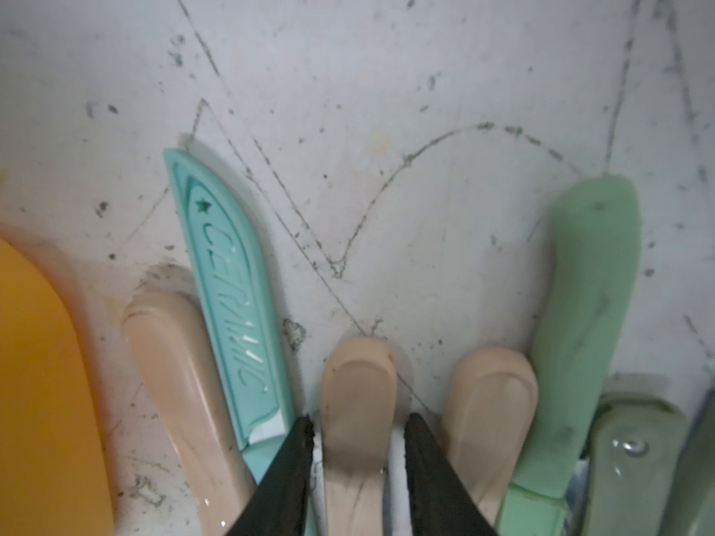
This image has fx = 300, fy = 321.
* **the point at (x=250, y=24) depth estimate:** 7.3 centimetres
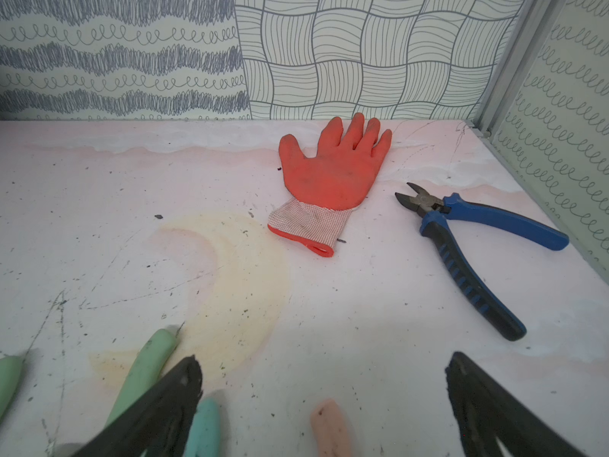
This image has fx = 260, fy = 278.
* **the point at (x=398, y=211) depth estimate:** 26.1 centimetres
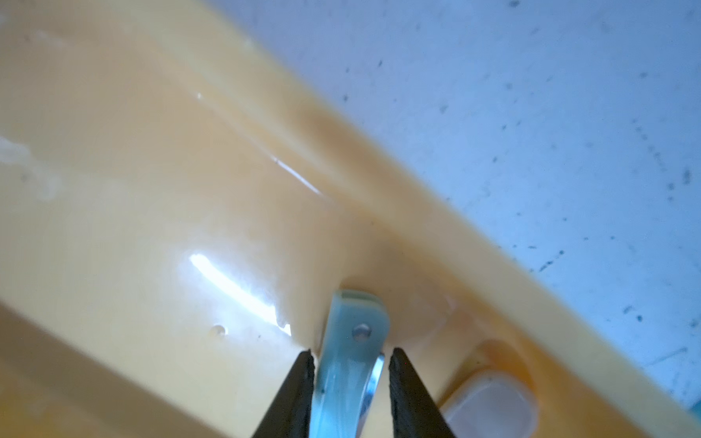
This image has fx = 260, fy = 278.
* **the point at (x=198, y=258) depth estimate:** 9.6 centimetres
